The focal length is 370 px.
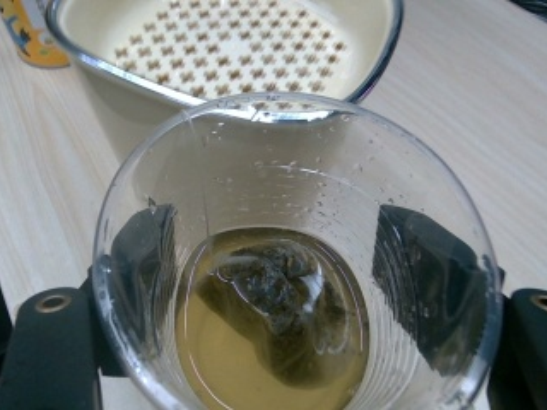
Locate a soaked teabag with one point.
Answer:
[274,299]

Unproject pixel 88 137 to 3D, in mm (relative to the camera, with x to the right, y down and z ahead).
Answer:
(-142, -52, 273)

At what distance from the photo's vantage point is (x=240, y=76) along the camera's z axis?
0.177m

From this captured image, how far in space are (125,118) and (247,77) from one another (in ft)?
0.199

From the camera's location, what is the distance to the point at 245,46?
0.189m

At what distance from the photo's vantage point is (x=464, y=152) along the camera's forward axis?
0.320 metres

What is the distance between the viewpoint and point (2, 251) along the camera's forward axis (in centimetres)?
21.7

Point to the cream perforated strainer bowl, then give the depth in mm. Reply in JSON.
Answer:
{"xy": [240, 43], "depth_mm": 190}

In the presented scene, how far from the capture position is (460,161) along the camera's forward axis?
314 millimetres

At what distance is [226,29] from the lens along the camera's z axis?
19.5 centimetres

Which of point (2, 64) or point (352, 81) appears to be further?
point (2, 64)

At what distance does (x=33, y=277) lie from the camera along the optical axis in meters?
0.211

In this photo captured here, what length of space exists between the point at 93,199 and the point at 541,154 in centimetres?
36.1

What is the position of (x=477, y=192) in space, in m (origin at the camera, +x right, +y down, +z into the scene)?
(0.156, -0.010, 0.298)

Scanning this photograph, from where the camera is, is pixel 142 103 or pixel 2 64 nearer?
pixel 142 103

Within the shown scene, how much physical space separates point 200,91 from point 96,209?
127mm

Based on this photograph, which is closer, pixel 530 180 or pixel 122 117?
pixel 122 117

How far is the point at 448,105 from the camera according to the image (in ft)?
1.153

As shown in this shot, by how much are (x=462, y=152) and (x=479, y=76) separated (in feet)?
0.378
